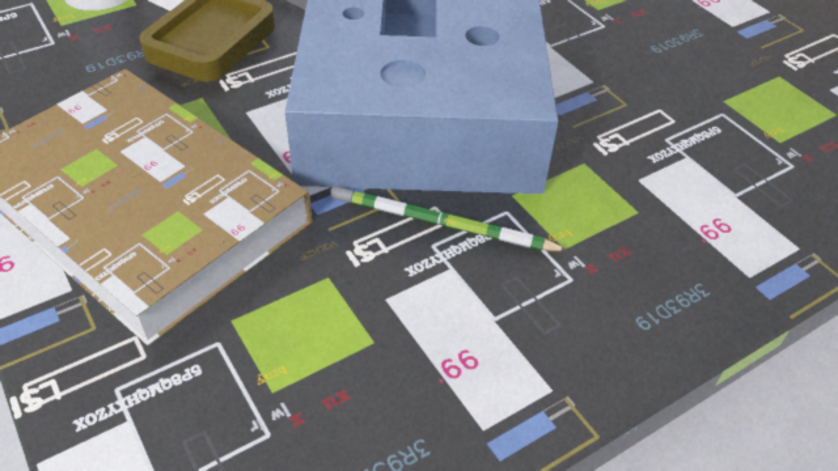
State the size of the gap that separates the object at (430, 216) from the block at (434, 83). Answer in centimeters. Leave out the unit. 0.5
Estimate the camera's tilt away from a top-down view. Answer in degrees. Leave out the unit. 42
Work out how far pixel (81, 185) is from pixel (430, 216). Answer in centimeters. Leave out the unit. 19.9
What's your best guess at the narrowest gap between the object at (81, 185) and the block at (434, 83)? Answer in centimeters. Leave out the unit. 1.4
